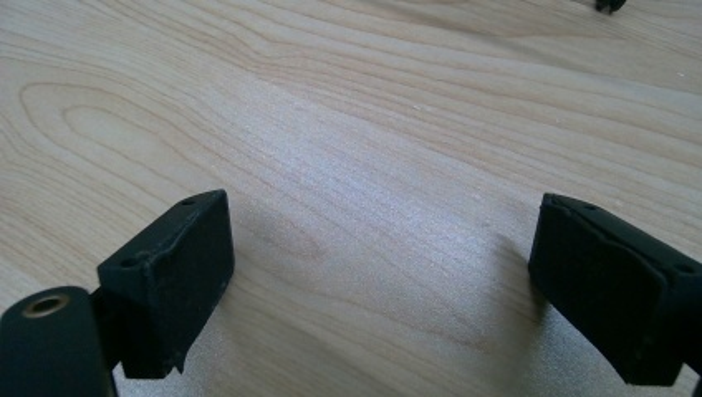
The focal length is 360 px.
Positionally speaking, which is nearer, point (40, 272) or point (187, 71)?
point (40, 272)

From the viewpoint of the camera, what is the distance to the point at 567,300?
0.075 m

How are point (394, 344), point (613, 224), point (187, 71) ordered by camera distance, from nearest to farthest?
point (613, 224) → point (394, 344) → point (187, 71)

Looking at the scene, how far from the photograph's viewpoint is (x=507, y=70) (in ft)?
0.437

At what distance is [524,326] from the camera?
0.093m

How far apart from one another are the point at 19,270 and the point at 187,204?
0.063 meters

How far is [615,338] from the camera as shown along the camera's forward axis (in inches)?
2.47

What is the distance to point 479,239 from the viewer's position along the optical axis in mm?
104

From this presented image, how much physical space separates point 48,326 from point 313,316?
0.183ft

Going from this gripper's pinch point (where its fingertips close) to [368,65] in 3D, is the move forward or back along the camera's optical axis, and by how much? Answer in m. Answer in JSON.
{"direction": "forward", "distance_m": 0.022}

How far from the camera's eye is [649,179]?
4.45 inches

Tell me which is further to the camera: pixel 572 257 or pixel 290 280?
pixel 290 280

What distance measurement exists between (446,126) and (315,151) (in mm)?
45

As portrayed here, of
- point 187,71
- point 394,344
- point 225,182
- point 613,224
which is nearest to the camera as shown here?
point 613,224

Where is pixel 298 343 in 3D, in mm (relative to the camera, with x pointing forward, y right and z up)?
(91, -13, -37)

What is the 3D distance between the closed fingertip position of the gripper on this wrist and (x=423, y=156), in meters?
0.027

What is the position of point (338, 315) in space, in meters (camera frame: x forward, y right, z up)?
(0.094, -0.003, -0.030)

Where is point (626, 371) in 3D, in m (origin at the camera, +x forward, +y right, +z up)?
(0.060, 0.047, -0.029)

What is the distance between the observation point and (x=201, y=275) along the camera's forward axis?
2.92 inches

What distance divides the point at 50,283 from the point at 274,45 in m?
0.107

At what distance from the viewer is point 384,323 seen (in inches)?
3.68

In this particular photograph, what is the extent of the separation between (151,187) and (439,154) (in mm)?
92

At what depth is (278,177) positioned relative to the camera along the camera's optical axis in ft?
0.370

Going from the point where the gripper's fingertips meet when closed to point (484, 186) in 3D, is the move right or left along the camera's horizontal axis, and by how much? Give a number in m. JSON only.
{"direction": "right", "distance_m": 0.033}

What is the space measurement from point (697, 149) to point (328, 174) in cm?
12.2

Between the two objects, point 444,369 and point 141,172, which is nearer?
point 444,369

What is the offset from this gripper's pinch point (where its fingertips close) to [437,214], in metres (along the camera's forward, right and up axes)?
(-0.005, 0.017, 0.004)
